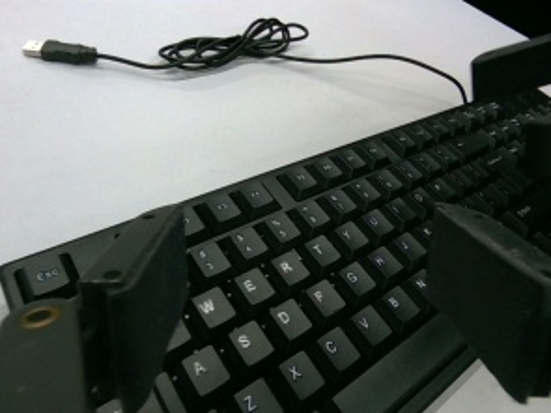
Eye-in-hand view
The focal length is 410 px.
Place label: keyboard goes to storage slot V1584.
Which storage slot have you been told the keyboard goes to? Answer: Slot V1584
does the USB plug at pixel <58, 51> sit closer to the lens than pixel <204, 245> does Answer: Nope
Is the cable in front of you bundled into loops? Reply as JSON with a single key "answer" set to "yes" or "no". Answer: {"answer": "yes"}
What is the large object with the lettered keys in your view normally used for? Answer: Typing on a computer
Does pixel <206, 318> or pixel <141, 165> sit farther from the camera? Answer: Pixel <141, 165>
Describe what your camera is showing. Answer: A black computer keyboard with a bundled USB cable lies on a white surface, with dark gripper fingers visible in the foreground.
